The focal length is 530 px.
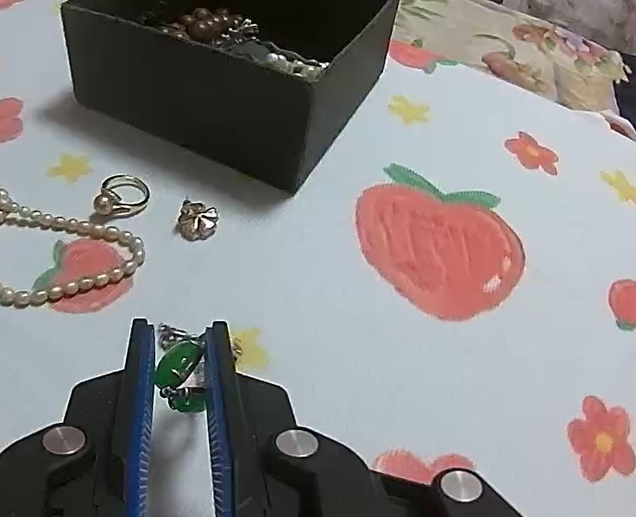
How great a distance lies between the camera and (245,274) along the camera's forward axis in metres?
0.195

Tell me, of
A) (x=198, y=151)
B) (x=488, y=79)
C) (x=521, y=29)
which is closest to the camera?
(x=198, y=151)

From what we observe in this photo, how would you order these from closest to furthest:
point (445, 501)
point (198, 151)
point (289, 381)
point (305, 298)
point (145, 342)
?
point (445, 501) < point (145, 342) < point (289, 381) < point (305, 298) < point (198, 151)

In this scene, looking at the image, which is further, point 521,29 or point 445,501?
point 521,29

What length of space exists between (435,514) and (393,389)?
10.3cm

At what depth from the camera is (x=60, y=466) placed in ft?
0.225

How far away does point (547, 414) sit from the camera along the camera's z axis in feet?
0.587

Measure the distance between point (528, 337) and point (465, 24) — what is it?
42.62 inches

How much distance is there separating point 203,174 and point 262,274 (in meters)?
0.058

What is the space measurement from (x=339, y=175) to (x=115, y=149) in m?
0.103

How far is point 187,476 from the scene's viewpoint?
14.3 cm

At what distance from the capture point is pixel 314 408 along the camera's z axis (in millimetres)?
166

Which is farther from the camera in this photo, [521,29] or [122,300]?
[521,29]

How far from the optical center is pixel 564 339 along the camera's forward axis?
0.665 feet

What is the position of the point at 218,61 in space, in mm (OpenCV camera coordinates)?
(-36, -75, 191)

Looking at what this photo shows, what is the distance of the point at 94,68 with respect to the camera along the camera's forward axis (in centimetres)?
22.0

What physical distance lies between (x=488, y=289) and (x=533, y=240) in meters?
0.045

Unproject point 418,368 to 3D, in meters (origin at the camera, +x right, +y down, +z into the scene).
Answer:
(0.036, 0.038, 0.182)

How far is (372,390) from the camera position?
0.571 feet

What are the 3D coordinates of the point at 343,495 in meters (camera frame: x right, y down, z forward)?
(0.005, 0.034, 0.072)

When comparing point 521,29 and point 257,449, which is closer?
point 257,449

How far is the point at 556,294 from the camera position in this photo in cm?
21.7
